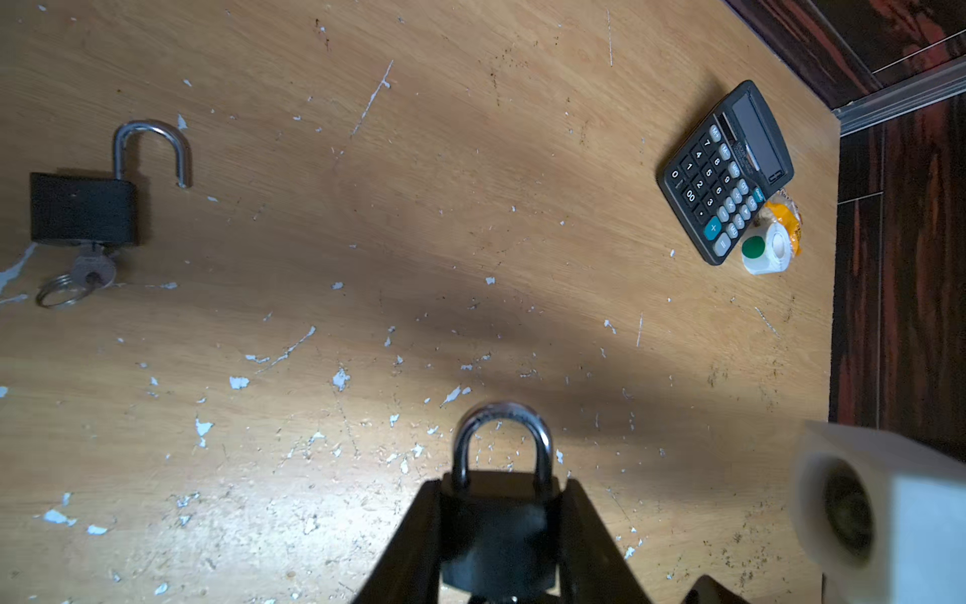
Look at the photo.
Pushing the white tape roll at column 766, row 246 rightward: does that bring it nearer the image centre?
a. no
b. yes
a
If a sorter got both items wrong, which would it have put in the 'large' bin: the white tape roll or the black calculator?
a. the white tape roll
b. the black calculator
a
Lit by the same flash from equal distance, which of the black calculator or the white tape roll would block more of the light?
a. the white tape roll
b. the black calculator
b
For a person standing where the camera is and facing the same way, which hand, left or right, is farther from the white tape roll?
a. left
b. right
a
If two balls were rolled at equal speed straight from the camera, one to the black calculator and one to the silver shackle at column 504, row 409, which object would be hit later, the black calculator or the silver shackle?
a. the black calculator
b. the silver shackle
a
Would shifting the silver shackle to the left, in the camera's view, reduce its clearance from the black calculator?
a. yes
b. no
b
